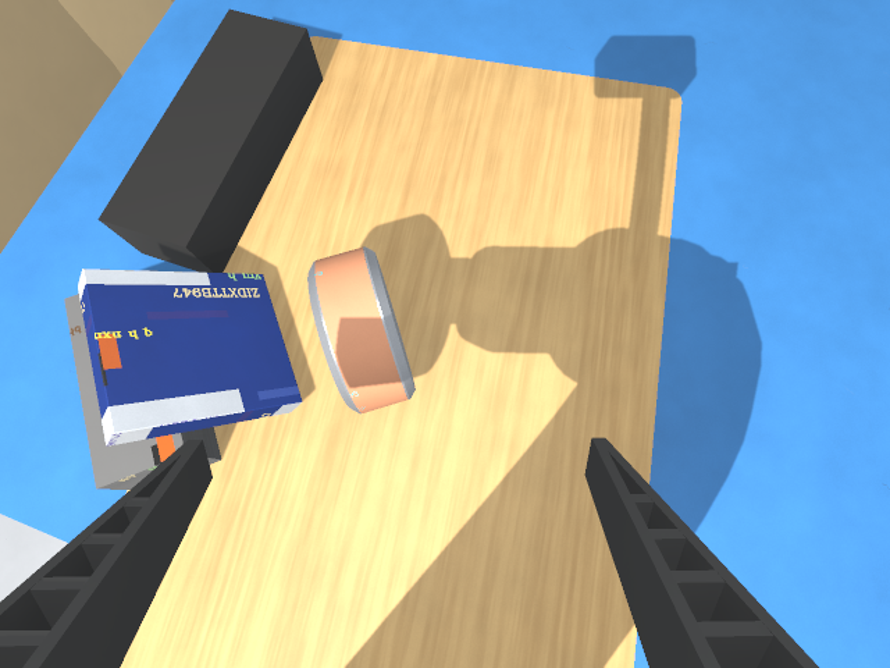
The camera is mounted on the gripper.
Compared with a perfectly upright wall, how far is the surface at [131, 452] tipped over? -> 90°
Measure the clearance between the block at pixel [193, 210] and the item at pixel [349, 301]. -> 7.9 cm
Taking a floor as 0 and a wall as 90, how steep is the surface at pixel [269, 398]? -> 43°
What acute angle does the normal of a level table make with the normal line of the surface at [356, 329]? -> 19°
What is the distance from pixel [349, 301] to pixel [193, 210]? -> 13.6 cm
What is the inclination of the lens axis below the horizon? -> 72°
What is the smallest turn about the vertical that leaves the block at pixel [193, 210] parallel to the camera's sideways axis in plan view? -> 71°
